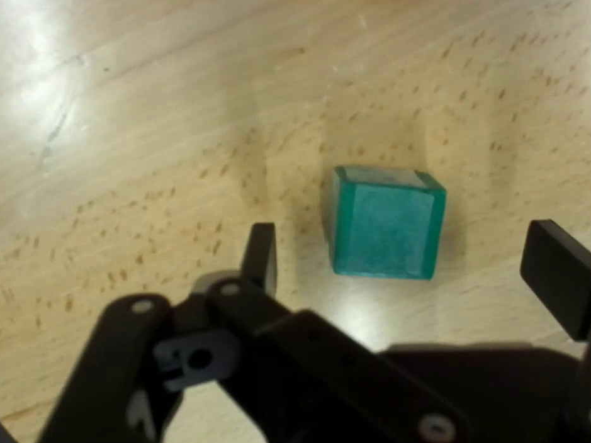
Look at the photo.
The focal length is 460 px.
camera depth of pixel (561, 116) (inches):
6
lens-to-green block at (390, 229) distance (inches):
6
viewer distance to pixel (93, 51) (inches):
6
closest between pixel (272, 65) and pixel (246, 308):
pixel (246, 308)
estimated depth of pixel (280, 27) (inches):
6
distance from pixel (280, 27) to the green block at (390, 229) (inches):
3
pixel (318, 168) camera depth (inches):
7
